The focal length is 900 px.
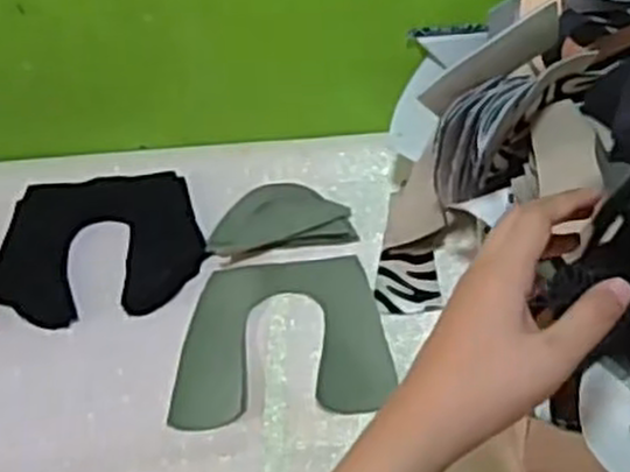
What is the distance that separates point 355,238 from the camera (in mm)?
723

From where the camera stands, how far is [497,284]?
0.393m

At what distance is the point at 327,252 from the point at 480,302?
13.07 inches

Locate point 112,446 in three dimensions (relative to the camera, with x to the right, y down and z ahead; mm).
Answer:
(-138, 146, 676)

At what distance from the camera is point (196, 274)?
72.6 cm

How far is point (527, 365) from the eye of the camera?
1.242 feet

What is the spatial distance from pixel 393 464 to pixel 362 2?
0.399 meters

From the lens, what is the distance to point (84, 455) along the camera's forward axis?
67.6 cm

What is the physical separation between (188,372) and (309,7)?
28.5 cm

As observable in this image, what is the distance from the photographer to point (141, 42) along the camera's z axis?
0.704 m

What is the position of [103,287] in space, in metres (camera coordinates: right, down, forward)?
(-0.160, 0.037, 0.732)

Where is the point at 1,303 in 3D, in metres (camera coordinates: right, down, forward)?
(-0.238, 0.049, 0.743)

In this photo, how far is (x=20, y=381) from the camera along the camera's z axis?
0.711 meters

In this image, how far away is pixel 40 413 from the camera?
0.694m

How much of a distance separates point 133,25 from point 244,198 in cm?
16.0

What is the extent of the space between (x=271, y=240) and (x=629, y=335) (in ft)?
1.023

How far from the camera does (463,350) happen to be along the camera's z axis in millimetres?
387
